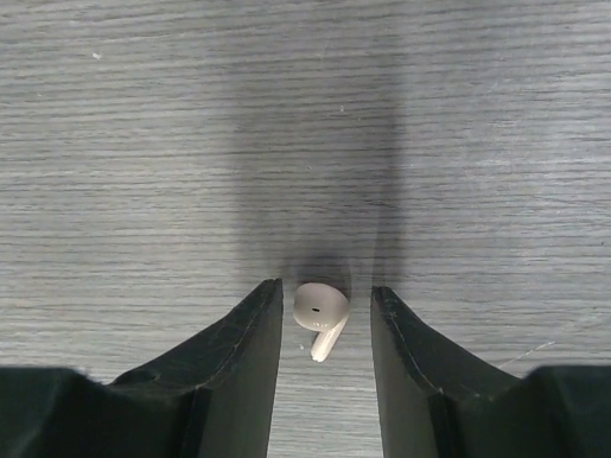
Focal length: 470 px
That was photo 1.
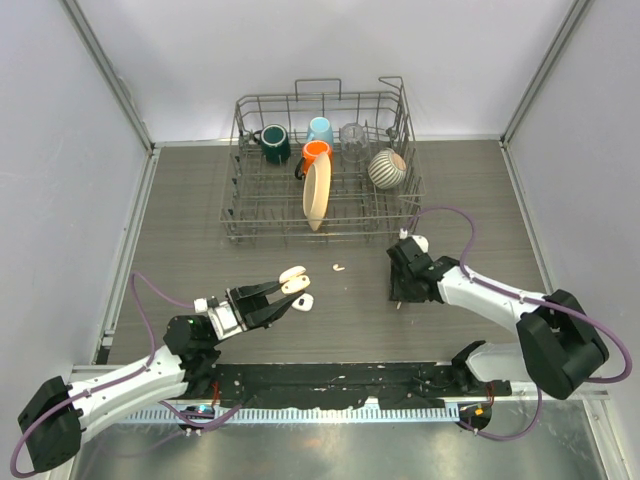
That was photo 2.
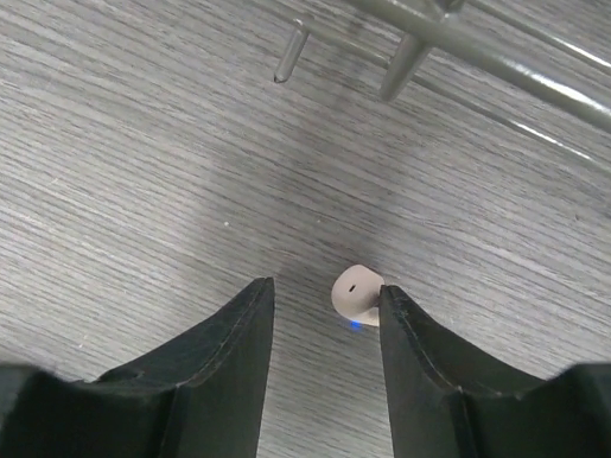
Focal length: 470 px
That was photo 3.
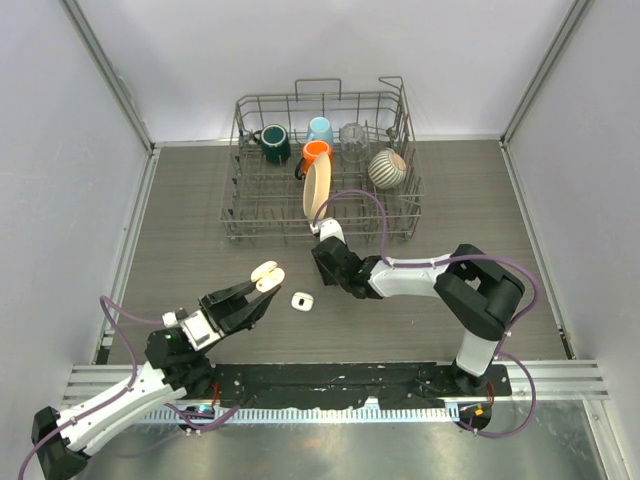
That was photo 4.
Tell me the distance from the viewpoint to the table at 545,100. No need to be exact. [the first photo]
12 cm.
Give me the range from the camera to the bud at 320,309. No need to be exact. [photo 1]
15 cm.
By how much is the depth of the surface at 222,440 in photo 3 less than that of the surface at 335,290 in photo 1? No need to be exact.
7 cm.
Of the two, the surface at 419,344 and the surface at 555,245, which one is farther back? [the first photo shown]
The surface at 555,245.
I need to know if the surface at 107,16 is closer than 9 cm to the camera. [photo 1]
No.
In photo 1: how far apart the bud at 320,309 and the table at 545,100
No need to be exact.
9 cm.
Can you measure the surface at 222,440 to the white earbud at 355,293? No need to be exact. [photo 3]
8 cm.
